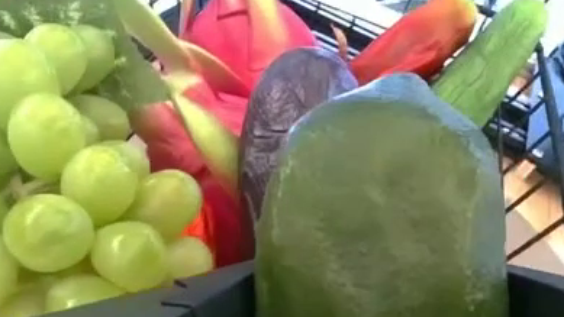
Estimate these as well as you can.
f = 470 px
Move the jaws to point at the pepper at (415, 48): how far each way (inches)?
That's 1.4 in right and 1.9 in up.
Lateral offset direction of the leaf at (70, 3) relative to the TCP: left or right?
I'd say left.
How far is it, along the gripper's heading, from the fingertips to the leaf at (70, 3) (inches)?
Approximately 2.4 in.
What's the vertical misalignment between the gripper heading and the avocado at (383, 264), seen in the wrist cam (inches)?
Nudge it 0.8 in up.
